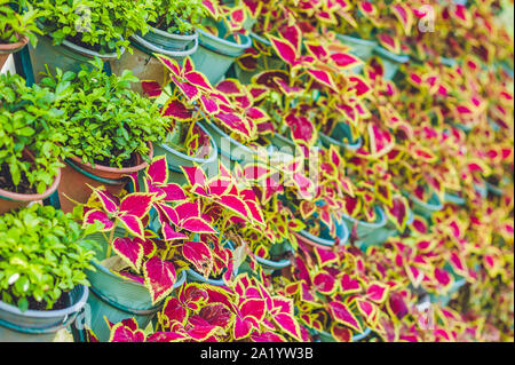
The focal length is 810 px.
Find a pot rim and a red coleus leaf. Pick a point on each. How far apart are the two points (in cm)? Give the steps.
Pot rim: at (115, 168), depth ≈ 131.0 cm
Red coleus leaf: at (159, 278), depth ≈ 127.6 cm
Offset across the image ≈ 19.0 cm
Depth offset = 131.0 − 127.6 = 3.4 cm
Distance = √(offset across the image² + depth offset²) = √(19.0² + 3.4²) = 19.3 cm
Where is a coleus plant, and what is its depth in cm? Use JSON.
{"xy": [218, 316], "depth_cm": 138.5}
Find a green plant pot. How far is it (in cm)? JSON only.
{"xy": [119, 300], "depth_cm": 130.9}
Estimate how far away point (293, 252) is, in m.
1.682
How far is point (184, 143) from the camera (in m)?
1.515
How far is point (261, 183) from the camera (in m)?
1.534
